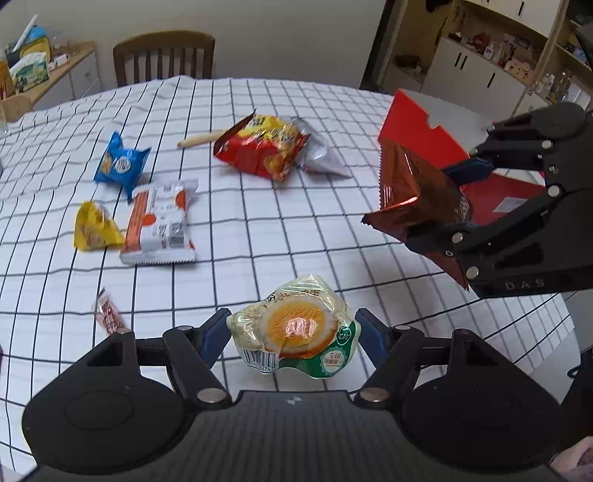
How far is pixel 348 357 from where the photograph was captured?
0.134 meters

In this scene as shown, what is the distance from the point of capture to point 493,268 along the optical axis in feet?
0.344

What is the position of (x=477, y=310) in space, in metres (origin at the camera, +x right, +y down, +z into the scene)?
(0.220, 0.075, 0.274)

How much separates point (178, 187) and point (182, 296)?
115mm

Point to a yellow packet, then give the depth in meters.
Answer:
[95, 228], 0.219 meters

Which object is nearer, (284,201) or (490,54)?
(284,201)

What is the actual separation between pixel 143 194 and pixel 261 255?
143mm

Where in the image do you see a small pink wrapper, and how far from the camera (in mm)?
(108, 312), 194 mm

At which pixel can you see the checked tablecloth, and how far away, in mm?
(259, 230), 292 mm

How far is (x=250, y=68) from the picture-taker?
107.7 cm

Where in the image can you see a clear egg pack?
(297, 328)

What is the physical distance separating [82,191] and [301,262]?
0.978 ft

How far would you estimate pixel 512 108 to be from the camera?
54.00 inches

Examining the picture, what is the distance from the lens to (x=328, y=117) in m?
0.481

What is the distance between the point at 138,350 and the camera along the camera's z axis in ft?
0.278

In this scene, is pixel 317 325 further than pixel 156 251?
No

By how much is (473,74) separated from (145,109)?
2.411 metres

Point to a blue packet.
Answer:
(121, 165)

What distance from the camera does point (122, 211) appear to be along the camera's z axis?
0.900 ft

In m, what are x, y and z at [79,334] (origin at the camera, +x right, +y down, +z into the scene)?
(-0.193, 0.078, 0.185)

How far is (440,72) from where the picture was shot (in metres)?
1.907

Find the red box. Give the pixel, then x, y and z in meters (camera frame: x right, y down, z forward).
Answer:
(419, 122), at (0.183, -0.181, 0.346)
